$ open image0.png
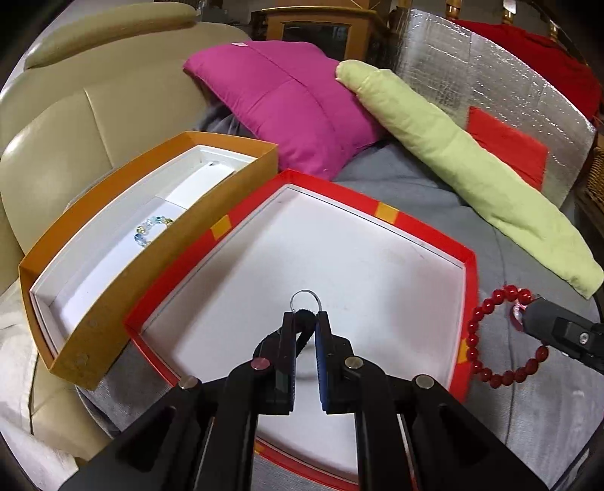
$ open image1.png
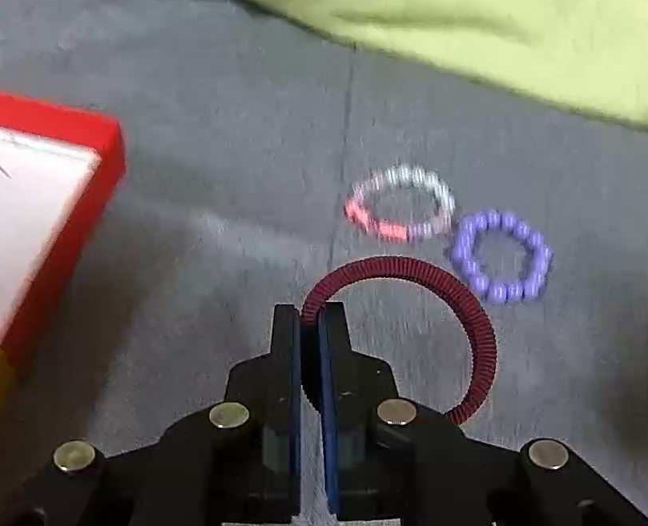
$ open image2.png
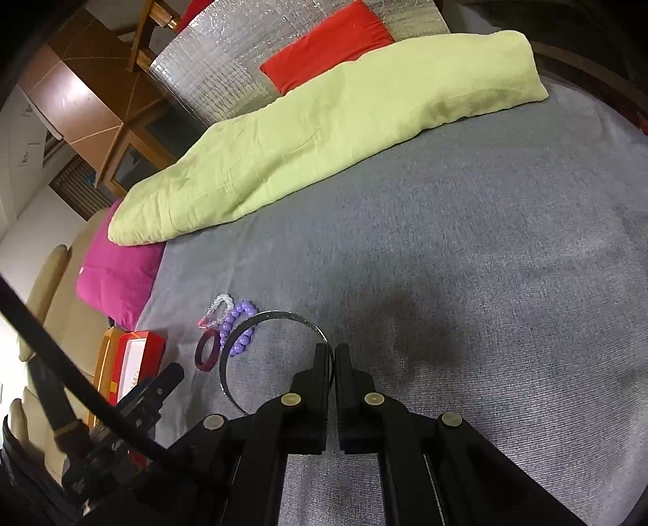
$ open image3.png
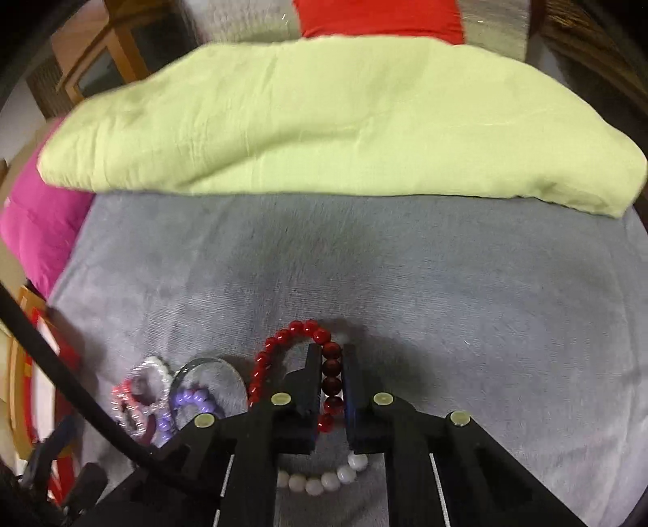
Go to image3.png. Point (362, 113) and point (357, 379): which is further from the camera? point (362, 113)
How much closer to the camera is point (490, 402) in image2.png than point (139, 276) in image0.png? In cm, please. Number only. 6.0
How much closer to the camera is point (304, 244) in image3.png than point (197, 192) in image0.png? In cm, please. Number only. 11.0
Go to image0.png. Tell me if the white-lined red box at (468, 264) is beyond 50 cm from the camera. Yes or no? No.
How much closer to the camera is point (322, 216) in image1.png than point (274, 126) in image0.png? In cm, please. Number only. 7.0
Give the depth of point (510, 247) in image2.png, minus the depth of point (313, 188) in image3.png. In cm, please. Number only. -6.0
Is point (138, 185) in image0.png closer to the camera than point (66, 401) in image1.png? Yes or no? No.
